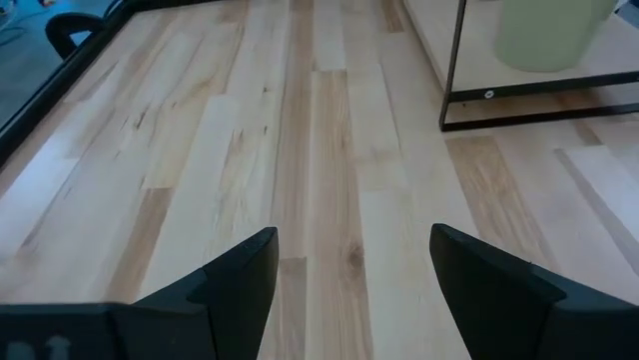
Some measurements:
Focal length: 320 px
need to line the fingers up with the cream-white mug seen at (549,31), which way, left or right? Right.
Which vertical adjustment, up or down in the camera picture, aims the jaws straight at the cream-white mug seen at (549,31)? Up.
How far forward, along the gripper's axis, is the cream-white mug seen at (549,31) from the tips of the jaws (cm)? Roughly 19.7cm.
